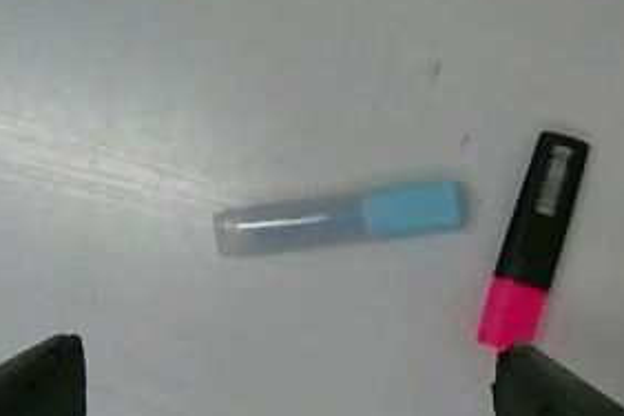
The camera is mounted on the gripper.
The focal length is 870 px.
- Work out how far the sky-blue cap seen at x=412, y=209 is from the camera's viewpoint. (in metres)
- 0.407 m
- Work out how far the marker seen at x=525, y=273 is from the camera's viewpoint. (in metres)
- 0.404 m
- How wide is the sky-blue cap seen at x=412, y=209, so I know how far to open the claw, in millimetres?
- 25 mm
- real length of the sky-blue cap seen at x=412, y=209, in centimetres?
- 4.6 cm
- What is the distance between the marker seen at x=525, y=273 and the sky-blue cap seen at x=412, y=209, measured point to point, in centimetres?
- 6.0 cm
